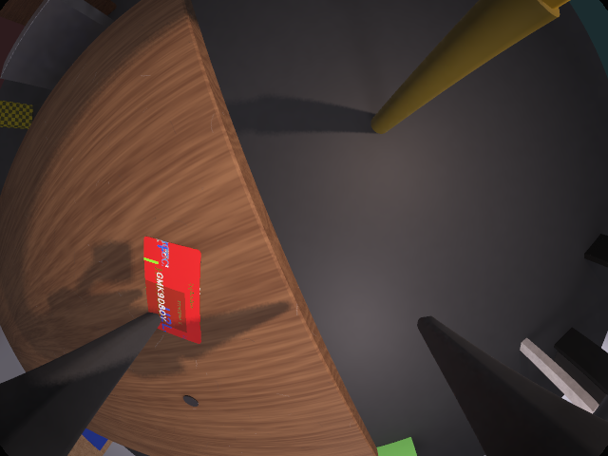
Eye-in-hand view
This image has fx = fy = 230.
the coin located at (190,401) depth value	184mm
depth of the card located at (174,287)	158mm
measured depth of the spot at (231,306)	159mm
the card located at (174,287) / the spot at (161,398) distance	180mm
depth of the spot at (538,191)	927mm
